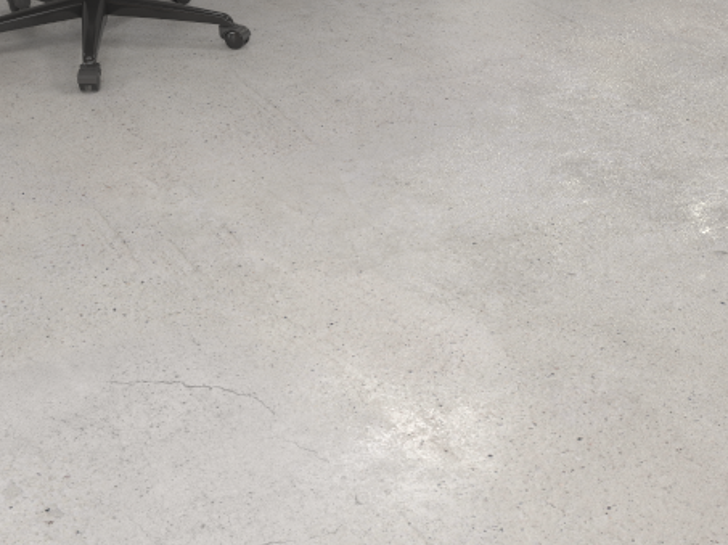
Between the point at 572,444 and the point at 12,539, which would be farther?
the point at 572,444

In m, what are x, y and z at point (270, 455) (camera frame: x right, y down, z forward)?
(-0.13, 0.26, 2.06)

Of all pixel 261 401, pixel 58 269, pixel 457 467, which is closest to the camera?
pixel 457 467

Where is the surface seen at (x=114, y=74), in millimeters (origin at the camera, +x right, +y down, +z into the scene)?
(-621, -493, 3527)

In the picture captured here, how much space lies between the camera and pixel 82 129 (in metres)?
3.21

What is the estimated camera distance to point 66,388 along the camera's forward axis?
88.1 inches

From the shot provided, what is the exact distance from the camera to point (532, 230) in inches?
106

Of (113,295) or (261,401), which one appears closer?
(261,401)

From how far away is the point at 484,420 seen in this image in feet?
7.01

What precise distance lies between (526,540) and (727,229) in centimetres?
103

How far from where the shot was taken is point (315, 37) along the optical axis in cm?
376

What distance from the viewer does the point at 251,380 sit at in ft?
7.38

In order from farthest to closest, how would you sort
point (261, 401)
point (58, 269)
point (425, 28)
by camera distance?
point (425, 28) > point (58, 269) > point (261, 401)

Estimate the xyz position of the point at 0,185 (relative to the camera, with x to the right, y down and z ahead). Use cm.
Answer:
(-75, -18, 294)

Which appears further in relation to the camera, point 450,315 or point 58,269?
point 58,269

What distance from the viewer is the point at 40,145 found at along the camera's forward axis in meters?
3.13

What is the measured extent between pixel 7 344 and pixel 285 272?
1.67ft

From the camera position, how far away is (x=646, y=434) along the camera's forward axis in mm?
2094

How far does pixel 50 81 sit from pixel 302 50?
646 mm

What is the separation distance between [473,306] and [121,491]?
73 cm

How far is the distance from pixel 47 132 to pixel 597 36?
1.46m

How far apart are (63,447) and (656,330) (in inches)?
38.4

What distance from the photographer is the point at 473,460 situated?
2045 mm
